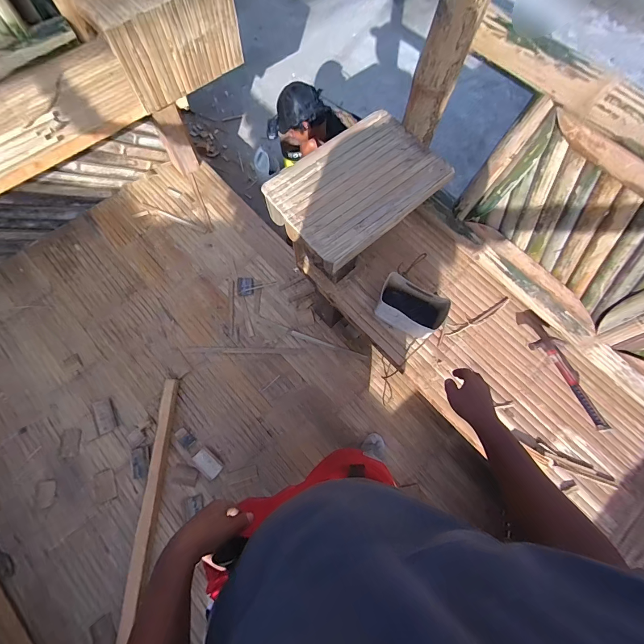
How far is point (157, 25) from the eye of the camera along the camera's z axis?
112.1cm

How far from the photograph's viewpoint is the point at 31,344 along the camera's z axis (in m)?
1.445

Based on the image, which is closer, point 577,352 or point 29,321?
point 577,352

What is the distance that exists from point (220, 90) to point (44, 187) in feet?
4.759

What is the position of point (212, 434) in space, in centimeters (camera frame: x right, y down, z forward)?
(-44.7, 46.0, 133.7)

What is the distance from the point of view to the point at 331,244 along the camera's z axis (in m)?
0.806

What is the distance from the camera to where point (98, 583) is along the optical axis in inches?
45.95

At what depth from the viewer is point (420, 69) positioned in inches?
30.95

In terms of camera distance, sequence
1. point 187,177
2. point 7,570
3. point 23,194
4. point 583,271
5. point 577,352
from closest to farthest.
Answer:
point 583,271
point 577,352
point 7,570
point 23,194
point 187,177

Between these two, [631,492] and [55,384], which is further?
[55,384]

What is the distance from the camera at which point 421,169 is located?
885 millimetres

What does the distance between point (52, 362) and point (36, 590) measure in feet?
2.700

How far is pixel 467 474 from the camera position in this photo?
1.305 metres

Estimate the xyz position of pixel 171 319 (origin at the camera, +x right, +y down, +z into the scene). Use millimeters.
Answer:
(-689, -9, 1498)

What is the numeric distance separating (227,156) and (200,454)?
186.4 cm

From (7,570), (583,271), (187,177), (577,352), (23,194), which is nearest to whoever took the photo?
(583,271)

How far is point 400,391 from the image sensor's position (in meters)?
1.414

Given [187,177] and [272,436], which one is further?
[187,177]

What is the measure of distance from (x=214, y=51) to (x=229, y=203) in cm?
60.8

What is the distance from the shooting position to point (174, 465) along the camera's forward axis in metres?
1.284

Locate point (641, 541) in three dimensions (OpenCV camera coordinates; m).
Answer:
(0.817, 0.560, 0.837)

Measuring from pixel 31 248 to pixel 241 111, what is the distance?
154.1cm

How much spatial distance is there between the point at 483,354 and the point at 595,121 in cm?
61.8
